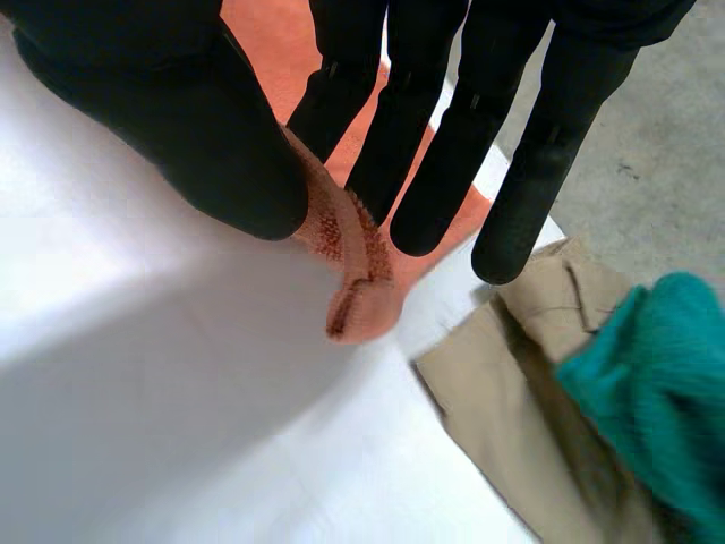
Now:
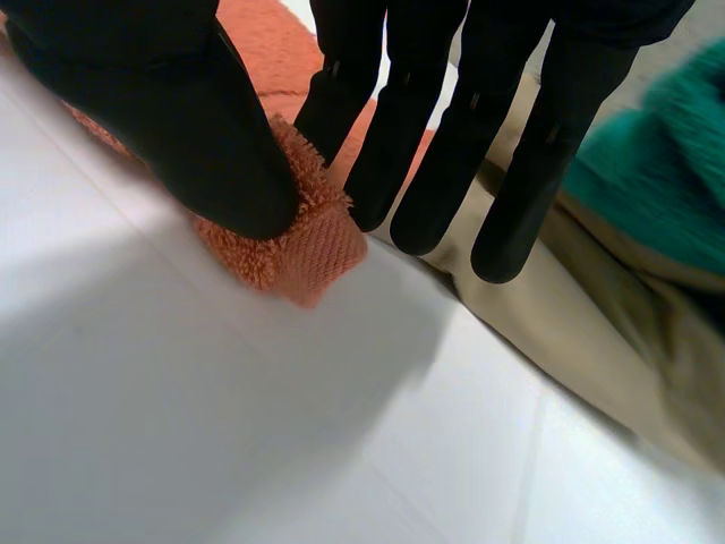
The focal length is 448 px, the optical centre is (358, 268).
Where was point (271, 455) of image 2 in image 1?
out of view
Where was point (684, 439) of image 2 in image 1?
out of view
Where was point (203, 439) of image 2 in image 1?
out of view
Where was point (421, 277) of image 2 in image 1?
[443, 441]
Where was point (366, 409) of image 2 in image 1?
out of view
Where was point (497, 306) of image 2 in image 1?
[494, 468]
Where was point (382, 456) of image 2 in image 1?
out of view
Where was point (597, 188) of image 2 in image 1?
[584, 404]
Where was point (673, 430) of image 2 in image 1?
out of view
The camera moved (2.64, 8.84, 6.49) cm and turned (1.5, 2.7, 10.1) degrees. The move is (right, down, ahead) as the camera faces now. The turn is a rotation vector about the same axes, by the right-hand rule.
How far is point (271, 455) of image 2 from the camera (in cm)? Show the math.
Match in image 1: out of view, so can't triangulate
Estimated depth ≈ 11.1 cm
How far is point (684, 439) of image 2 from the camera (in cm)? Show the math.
Match in image 1: out of view, so can't triangulate
Estimated depth ≈ 18.2 cm
